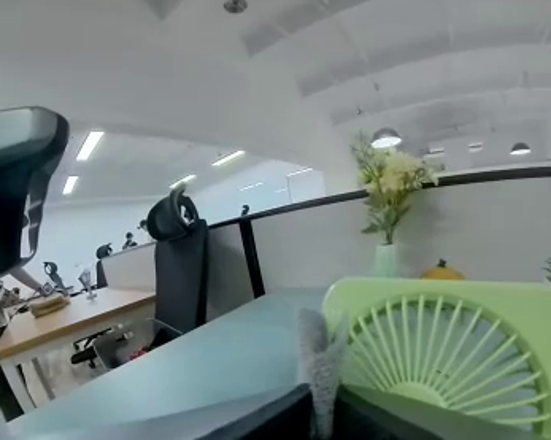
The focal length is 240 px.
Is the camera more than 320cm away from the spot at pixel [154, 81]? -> no
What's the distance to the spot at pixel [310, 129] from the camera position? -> I'd estimate 451.0cm.
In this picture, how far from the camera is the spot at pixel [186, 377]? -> It's 30.4cm away.
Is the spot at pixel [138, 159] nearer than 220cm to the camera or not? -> no
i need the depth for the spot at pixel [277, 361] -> Roughly 30.2cm.
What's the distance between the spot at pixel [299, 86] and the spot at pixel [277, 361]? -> They're about 474.9cm apart.
